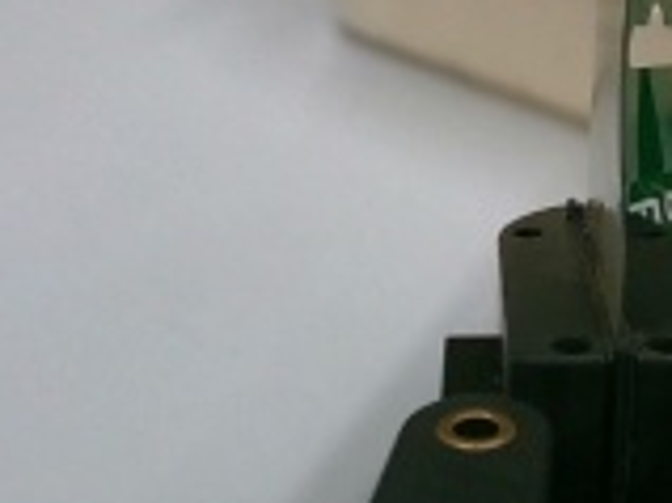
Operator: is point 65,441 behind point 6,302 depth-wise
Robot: no
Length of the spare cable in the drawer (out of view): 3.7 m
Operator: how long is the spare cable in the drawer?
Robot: 3.7 m
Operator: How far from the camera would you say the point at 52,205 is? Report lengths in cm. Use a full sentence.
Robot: The depth at the point at 52,205 is 26.8 cm.
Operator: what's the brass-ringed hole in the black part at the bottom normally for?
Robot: taking a screw or bolt
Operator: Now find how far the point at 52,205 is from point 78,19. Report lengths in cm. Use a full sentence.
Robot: The direct distance between point 78,19 and the point at 52,205 works out to 9.8 cm.
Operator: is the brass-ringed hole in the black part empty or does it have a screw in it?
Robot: looks empty
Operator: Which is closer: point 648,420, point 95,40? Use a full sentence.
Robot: When point 648,420 and point 95,40 are compared by distance to the camera, the closer is point 648,420.
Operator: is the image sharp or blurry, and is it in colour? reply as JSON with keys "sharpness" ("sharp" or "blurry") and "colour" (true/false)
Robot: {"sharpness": "blurry", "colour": true}
